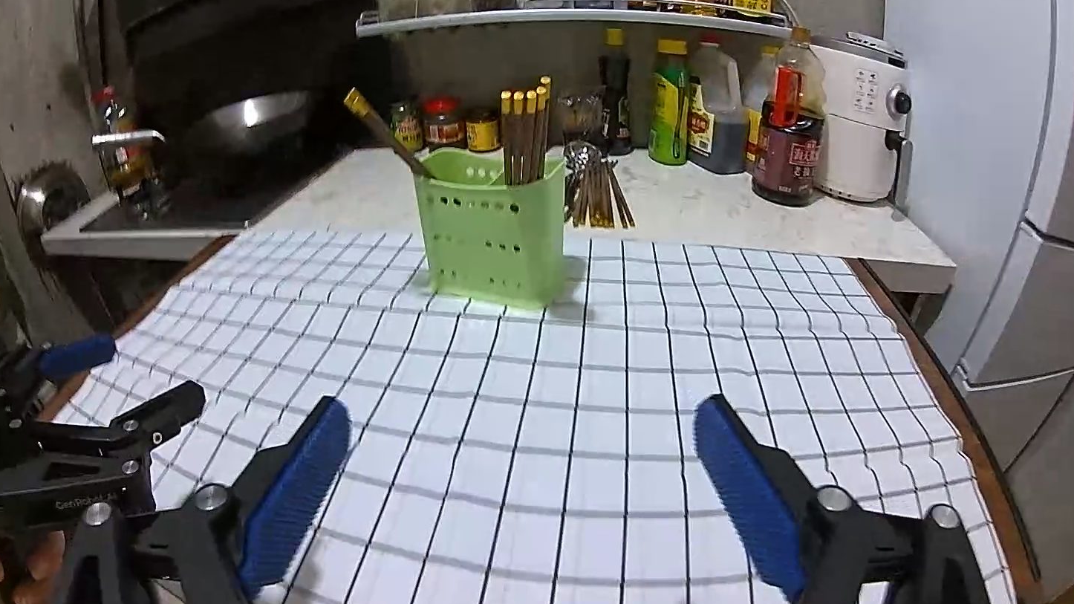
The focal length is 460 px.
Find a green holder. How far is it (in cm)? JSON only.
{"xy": [491, 236], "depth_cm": 42.9}
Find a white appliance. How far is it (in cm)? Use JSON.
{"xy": [862, 149], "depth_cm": 61.4}
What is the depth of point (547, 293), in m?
0.457
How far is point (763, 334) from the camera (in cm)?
39.8
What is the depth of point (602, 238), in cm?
57.7
